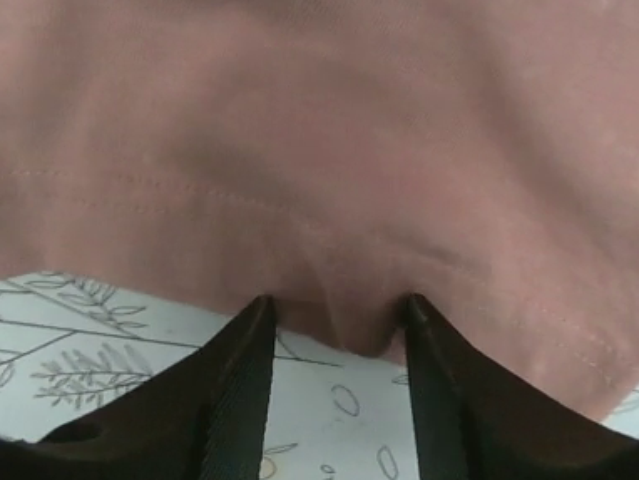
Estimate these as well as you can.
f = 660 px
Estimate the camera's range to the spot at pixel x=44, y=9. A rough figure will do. 12 centimetres
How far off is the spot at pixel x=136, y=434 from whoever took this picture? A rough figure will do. 8 centimetres
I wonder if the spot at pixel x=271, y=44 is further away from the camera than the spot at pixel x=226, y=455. Yes
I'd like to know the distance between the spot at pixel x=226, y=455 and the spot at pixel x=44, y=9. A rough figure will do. 9 centimetres
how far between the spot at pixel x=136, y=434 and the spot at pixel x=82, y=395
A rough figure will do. 10 centimetres
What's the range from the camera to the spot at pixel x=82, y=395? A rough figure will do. 17 centimetres
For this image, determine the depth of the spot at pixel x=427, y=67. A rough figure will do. 13 centimetres
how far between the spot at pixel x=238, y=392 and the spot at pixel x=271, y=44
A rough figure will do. 6 centimetres
